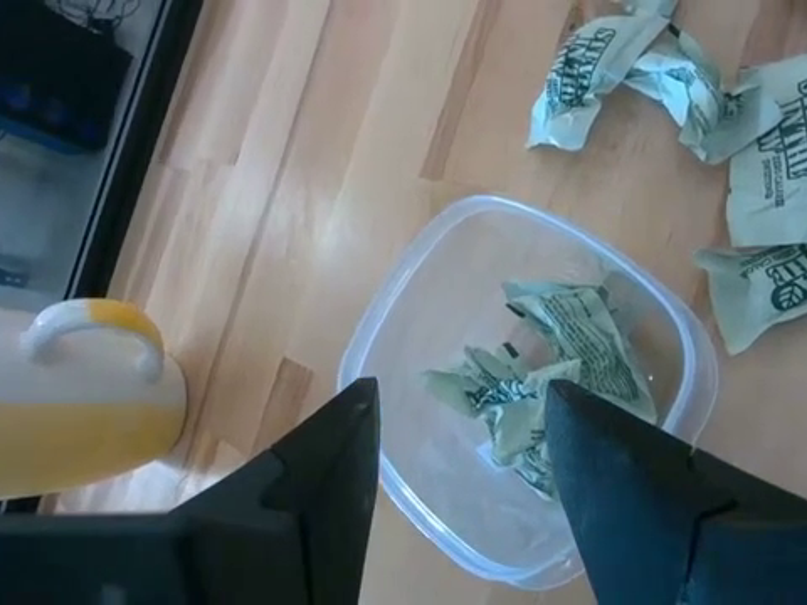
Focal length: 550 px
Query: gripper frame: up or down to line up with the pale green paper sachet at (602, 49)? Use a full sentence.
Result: In the gripper's own frame, pointing straight at the pale green paper sachet at (602, 49) requires the gripper to move up.
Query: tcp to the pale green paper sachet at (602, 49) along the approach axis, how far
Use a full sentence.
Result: Ignoring sideways offset, the pale green paper sachet at (602, 49) is ahead of the fingertips along the tool axis by 4 inches.
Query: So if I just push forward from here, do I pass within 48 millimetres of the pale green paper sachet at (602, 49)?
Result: No.
